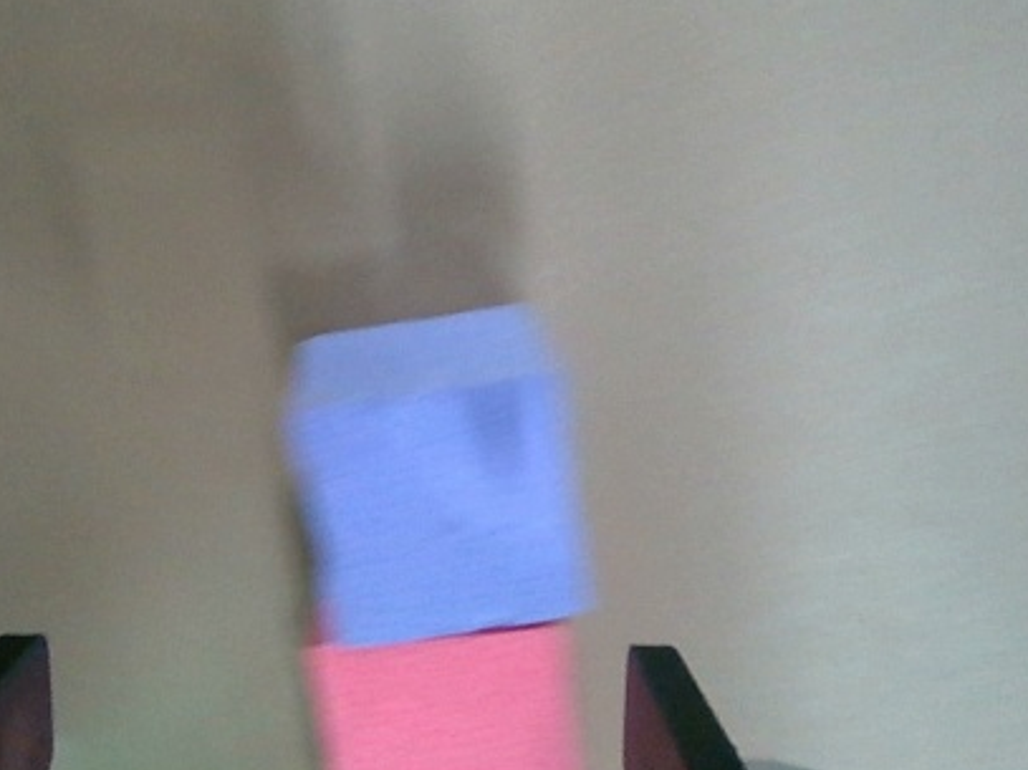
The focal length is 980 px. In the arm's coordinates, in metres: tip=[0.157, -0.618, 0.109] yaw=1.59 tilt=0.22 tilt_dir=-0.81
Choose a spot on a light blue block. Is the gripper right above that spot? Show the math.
Light blue block: at (430, 438)
Going straight down, the gripper lands at: (394, 551)
Gap right in the picture: about 0.007 m
Gap up in the picture: about 0.026 m
Picture right, in the arm's axes = (cos(yaw), sin(yaw)) = (cos(1.59), sin(1.59)) = (-0.019, 1.000)
Picture up, in the arm's axes = (-sin(yaw), cos(yaw)) = (-1.000, -0.019)
Move = gap right * picture right + gap up * picture up = 0.007 * (-0.019, 1.000) + 0.026 * (-1.000, -0.019) = (-0.026, 0.007) m
Target = tip + move = (0.157, -0.618) + (-0.026, 0.007) = (0.131, -0.611) m
Length of the move = sqrt((-0.026)^2 + 0.007^2) = 0.027 m
Lined up (within 0.02 m)? 0.027 >= 0.02, so no
